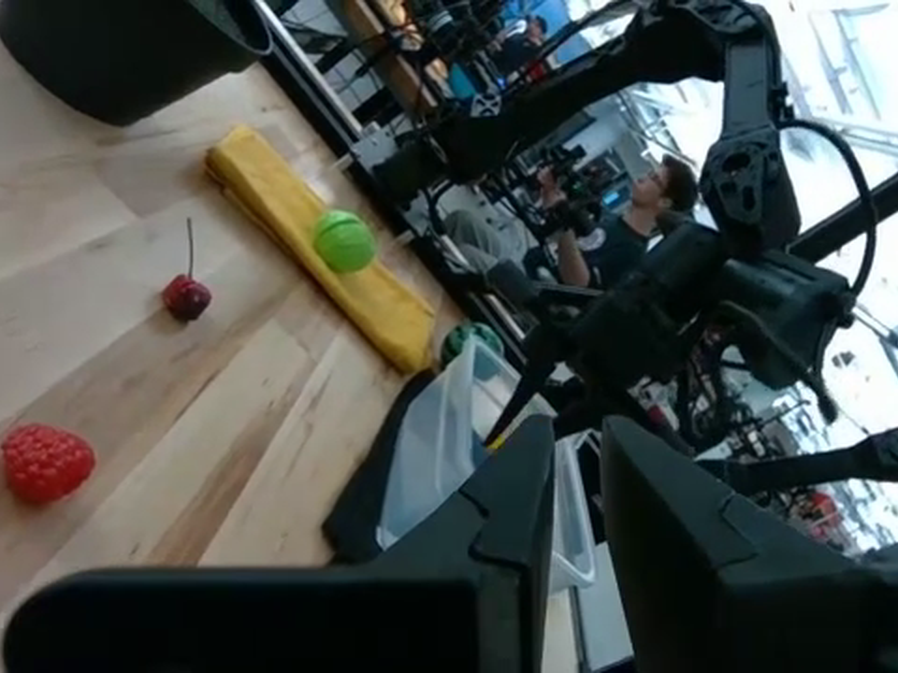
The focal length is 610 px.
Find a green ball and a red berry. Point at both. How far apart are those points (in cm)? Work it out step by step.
Green ball: pixel (343, 242), depth: about 49.0 cm
Red berry: pixel (47, 455), depth: about 20.4 cm
Offset in the image plane: about 12.0 cm
Depth offset = 49.0 - 20.4 = 28.6 cm
Total distance = sqrt(offset in the image plane^2 + depth offset^2) = sqrt(12.0^2 + 28.6^2) = 31.0 cm
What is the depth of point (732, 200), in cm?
43.2
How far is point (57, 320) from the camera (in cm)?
25.8
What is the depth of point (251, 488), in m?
0.300
